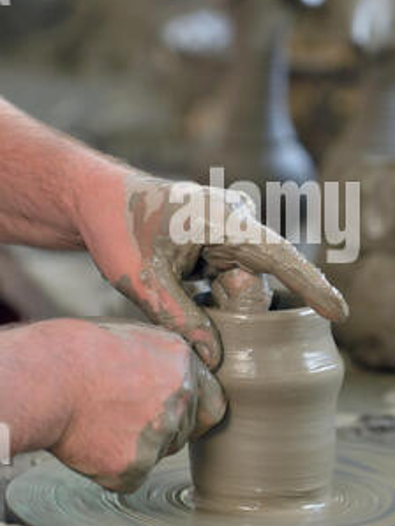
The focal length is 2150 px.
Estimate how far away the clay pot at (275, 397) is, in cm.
123.1
